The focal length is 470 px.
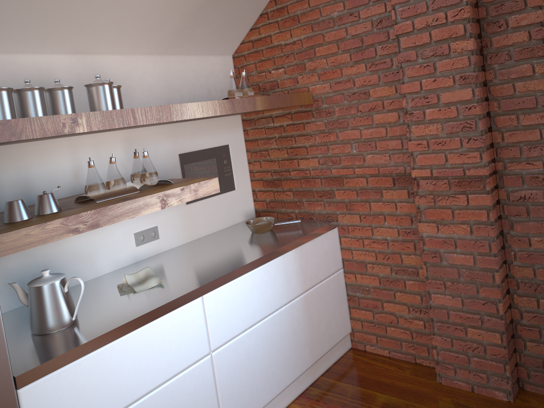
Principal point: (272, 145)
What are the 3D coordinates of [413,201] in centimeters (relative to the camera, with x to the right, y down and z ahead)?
(81, 32, 269)

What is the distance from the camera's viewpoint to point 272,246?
2627mm

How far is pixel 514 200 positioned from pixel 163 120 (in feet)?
5.78

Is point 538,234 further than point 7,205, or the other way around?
point 538,234

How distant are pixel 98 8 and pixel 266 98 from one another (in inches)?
39.3

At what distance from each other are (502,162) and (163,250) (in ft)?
6.48

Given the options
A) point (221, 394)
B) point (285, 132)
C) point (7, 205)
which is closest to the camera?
point (7, 205)

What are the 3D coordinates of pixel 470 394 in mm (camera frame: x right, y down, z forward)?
(1043, 1310, 2457)

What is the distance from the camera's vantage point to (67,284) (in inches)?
74.7

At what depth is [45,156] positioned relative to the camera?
236 cm

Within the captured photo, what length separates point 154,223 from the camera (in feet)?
9.26

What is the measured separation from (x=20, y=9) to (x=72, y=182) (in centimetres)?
88

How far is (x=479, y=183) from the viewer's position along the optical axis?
7.57ft

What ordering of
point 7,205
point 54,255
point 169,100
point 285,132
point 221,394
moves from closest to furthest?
point 7,205, point 221,394, point 54,255, point 169,100, point 285,132

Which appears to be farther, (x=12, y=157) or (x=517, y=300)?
(x=517, y=300)

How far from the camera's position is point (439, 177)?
2.44 meters

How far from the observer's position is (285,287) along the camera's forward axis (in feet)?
8.52

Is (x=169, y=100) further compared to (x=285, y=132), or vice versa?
(x=285, y=132)

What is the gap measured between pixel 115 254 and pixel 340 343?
5.02ft

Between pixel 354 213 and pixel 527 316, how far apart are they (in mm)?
1068

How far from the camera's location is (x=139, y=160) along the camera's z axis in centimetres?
240

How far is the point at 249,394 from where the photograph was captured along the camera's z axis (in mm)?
2337

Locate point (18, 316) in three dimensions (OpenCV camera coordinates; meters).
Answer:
(-1.14, 0.77, 2.09)
